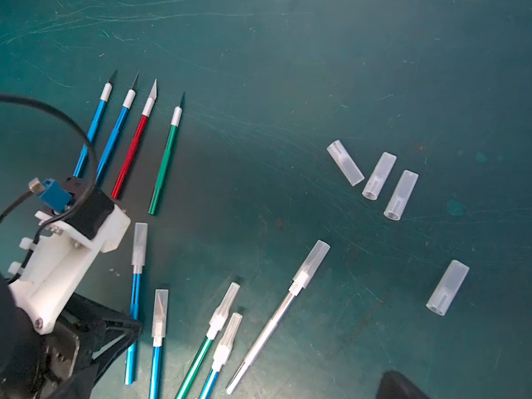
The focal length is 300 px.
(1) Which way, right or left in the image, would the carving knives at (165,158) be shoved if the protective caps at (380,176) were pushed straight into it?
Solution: left
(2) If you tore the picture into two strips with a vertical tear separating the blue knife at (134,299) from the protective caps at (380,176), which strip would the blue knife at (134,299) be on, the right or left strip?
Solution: left
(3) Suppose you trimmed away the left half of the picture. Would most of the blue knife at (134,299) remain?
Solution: no
